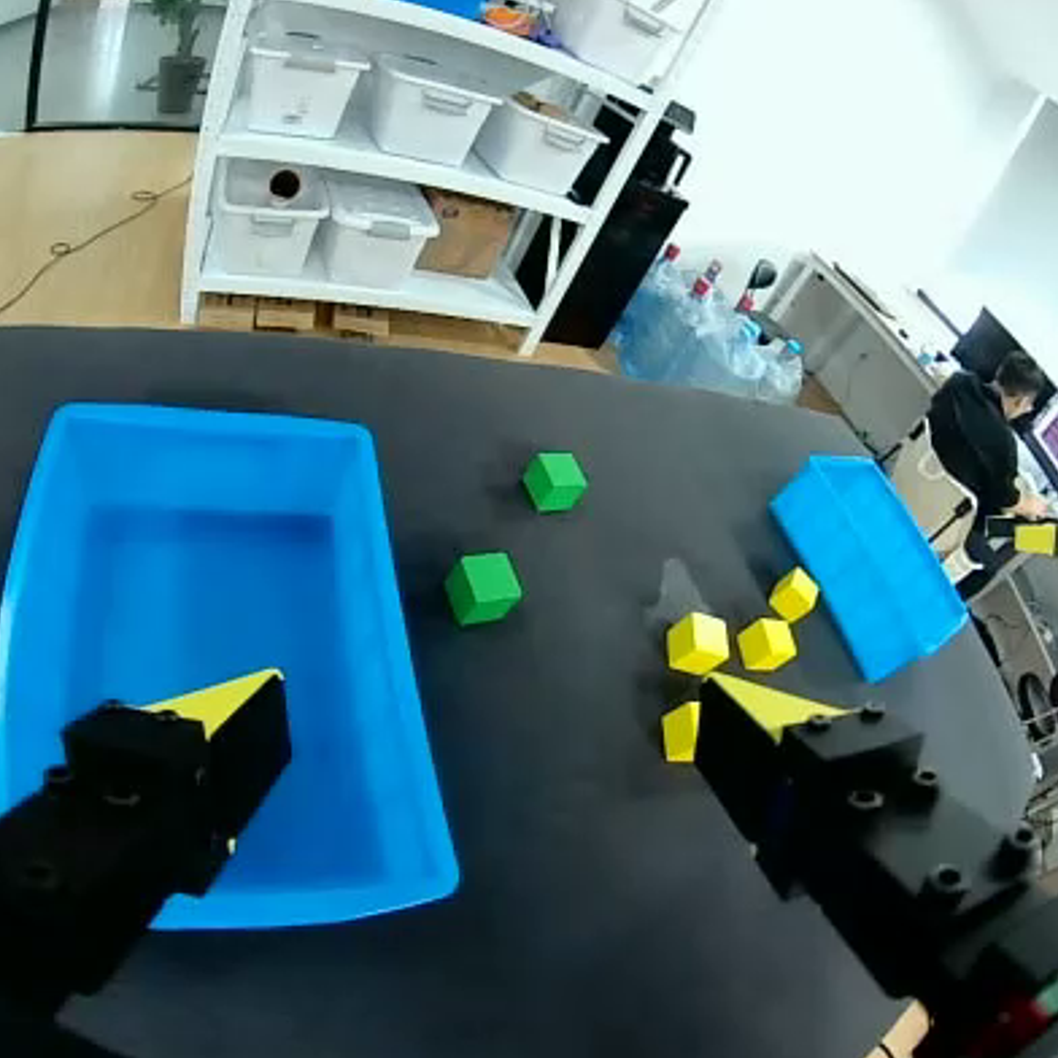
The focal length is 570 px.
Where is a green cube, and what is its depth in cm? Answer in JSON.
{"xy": [484, 589], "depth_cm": 31.2}
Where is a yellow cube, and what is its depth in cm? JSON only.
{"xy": [700, 635], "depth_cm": 34.5}
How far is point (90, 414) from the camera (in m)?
0.23
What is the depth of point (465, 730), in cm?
27.9
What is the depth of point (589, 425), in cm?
50.6
